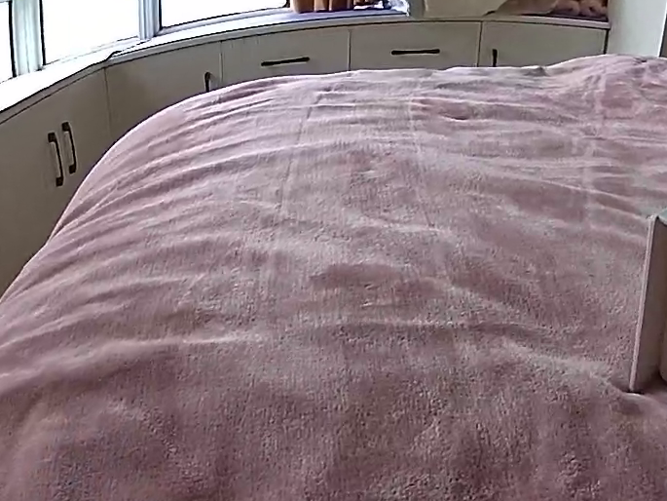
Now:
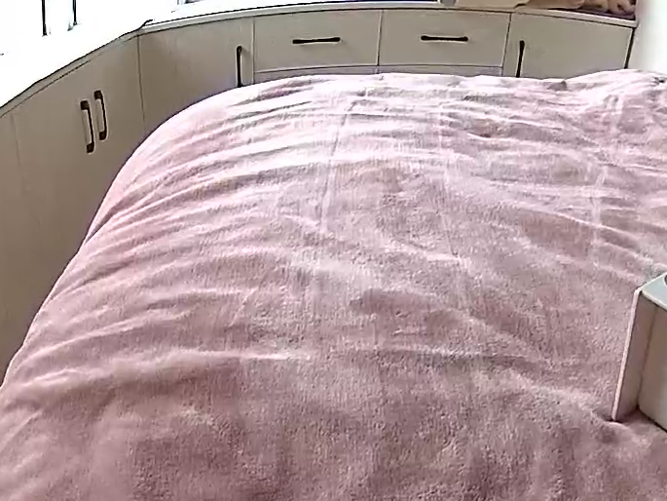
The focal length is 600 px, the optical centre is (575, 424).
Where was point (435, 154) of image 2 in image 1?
[407, 135]
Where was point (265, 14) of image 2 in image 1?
[231, 37]
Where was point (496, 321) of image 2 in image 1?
[482, 288]
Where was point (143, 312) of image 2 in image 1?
[81, 307]
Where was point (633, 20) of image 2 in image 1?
[606, 22]
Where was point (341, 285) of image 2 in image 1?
[301, 262]
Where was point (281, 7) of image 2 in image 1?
[248, 30]
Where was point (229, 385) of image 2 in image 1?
[165, 374]
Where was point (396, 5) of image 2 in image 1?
[364, 21]
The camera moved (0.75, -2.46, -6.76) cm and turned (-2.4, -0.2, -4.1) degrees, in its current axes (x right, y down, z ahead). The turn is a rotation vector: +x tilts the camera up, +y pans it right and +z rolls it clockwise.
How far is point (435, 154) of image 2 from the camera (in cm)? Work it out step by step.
In image 1: (407, 135)
Lens distortion: too large to triangulate
Depth ≈ 54.7 cm
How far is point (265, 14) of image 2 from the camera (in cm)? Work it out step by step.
In image 1: (231, 37)
Lens distortion: too large to triangulate
Depth ≈ 115.6 cm
